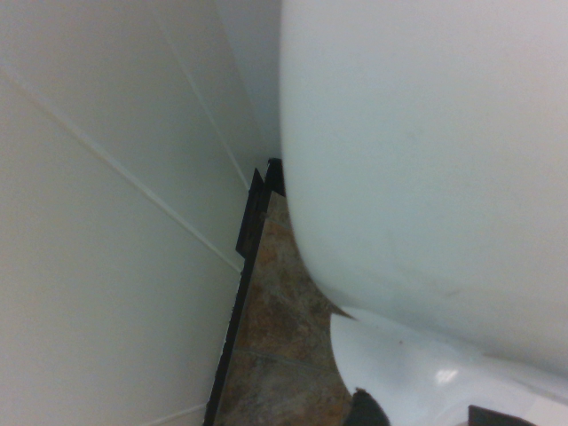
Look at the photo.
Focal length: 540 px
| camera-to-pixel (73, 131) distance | 14.6 inches |
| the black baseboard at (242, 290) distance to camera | 33.3 inches |
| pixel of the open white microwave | not in this picture |
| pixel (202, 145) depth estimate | 23.6 inches |
